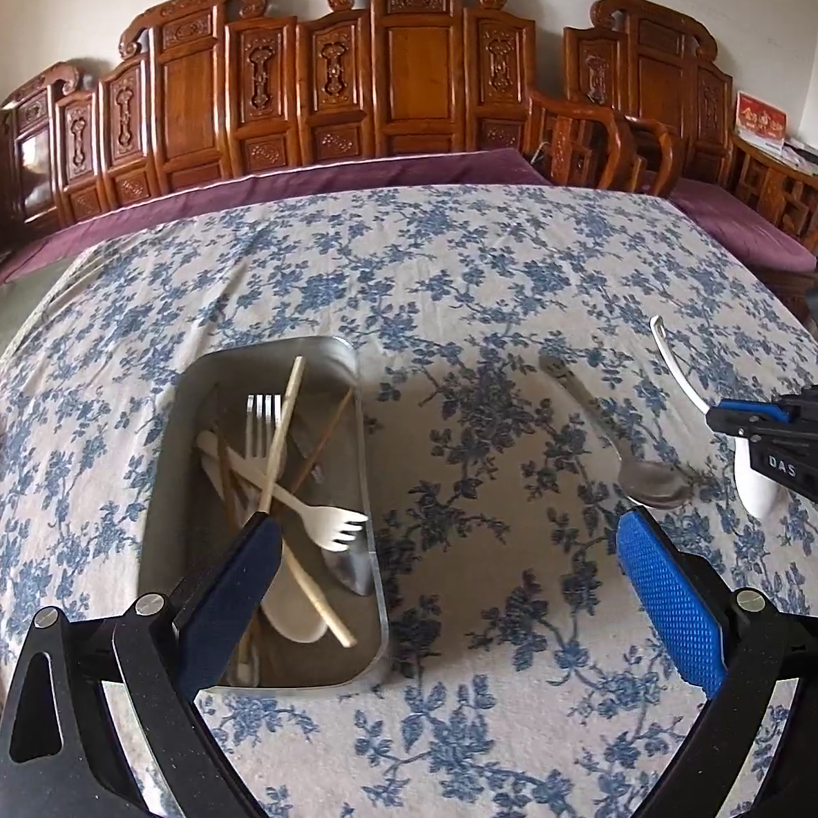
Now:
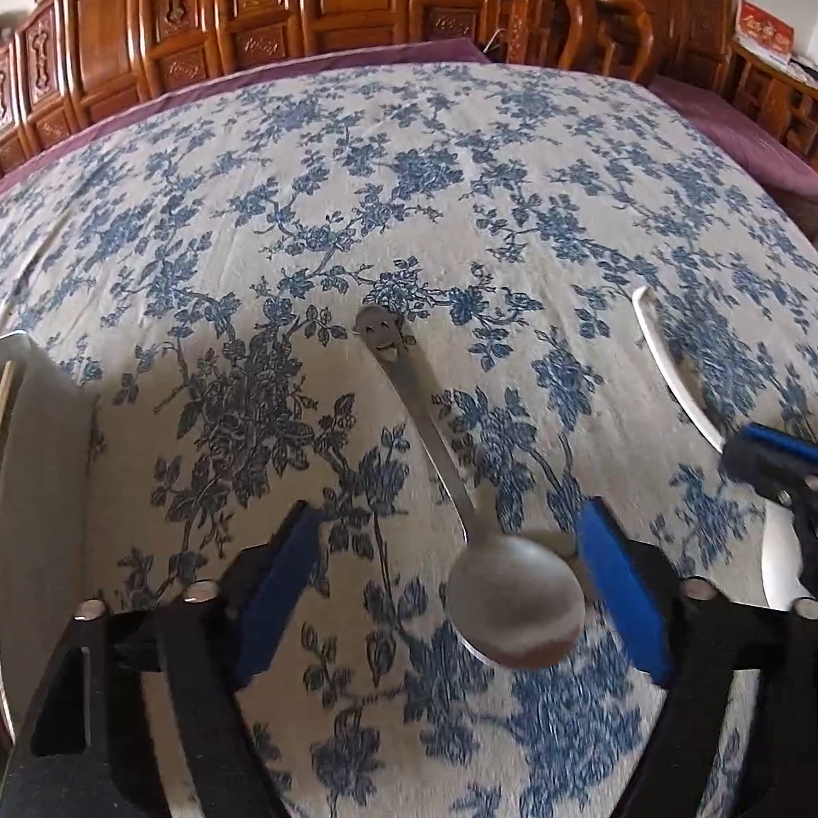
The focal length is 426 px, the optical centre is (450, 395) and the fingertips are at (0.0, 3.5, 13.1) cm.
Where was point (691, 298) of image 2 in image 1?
[710, 354]
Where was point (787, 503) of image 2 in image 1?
[742, 434]
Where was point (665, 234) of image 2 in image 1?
[692, 317]
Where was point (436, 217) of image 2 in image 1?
[564, 308]
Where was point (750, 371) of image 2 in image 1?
[748, 391]
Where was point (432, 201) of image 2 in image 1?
[558, 297]
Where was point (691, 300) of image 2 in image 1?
[710, 354]
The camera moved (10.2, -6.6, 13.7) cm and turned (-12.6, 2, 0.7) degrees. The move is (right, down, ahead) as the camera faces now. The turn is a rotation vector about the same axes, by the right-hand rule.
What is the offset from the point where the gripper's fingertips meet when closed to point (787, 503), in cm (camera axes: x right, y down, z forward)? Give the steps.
Same point in image 1: (742, 434)
Lens distortion: too large to triangulate
Depth by eye ≈ 11.5 cm
Right of the camera ≈ 12.3 cm
Down from the camera ≈ 4.0 cm
From the fingertips = (right, down, depth) − fingertips = (12.3, 4.0, 11.5) − (0.0, 3.5, 13.1) = (12.3, 0.5, -1.6) cm
Between the fingers? no
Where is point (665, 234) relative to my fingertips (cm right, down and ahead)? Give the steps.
Same point in image 1: (692, 317)
Lens distortion: too large to triangulate
Depth by eye ≈ 24.4 cm
Right of the camera ≈ 14.4 cm
Down from the camera ≈ -10.7 cm
From the fingertips = (right, down, depth) − fingertips = (14.4, -10.7, 24.4) − (0.0, 3.5, 13.1) = (14.4, -14.2, 11.3) cm
Between the fingers? no
